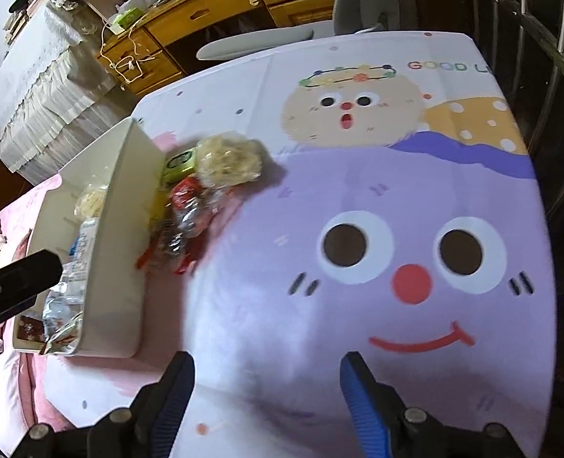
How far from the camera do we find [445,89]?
287mm

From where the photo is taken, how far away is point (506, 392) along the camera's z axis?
148 mm

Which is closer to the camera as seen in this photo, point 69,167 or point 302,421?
point 302,421

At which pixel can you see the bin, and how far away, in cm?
(120, 217), 29.8 cm

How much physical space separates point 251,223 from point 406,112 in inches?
8.25

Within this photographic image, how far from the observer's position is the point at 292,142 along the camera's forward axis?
1.076 feet

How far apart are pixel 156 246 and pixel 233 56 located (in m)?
0.390

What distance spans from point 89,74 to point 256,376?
1.625m

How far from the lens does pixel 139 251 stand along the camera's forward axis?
31.7 centimetres

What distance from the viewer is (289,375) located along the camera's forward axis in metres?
0.216

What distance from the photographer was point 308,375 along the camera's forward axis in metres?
0.211

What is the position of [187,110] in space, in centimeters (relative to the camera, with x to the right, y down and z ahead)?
(-15.3, -20.5, 45.7)

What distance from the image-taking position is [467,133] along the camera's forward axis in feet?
0.832

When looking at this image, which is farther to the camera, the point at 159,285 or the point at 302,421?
the point at 159,285

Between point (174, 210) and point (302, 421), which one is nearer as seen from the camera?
point (302, 421)

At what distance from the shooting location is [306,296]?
24.2 centimetres

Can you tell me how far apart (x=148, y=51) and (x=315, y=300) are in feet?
4.412

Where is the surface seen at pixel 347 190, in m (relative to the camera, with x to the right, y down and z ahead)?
(0.061, -0.037, 0.273)
